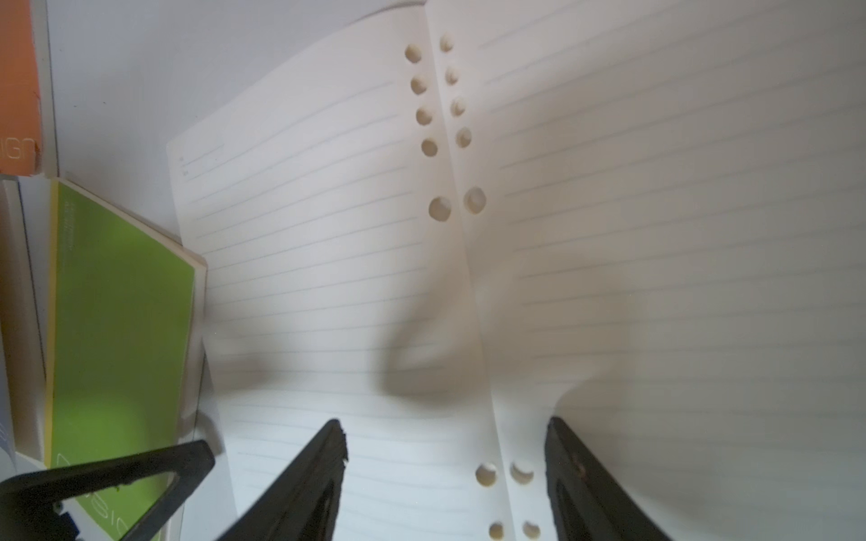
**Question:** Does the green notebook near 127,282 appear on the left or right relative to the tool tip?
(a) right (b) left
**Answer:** (b) left

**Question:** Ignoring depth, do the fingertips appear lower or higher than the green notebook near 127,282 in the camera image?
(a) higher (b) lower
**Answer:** (b) lower

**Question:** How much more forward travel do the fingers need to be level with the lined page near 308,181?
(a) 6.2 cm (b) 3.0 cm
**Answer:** (a) 6.2 cm

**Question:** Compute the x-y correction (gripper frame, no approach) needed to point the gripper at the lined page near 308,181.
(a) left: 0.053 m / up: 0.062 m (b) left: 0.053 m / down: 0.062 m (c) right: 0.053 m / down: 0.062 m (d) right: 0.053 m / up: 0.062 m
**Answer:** (a) left: 0.053 m / up: 0.062 m

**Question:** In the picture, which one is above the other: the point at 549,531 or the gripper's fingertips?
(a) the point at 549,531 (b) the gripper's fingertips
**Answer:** (b) the gripper's fingertips

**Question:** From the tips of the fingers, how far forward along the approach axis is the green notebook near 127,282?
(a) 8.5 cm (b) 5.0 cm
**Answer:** (a) 8.5 cm

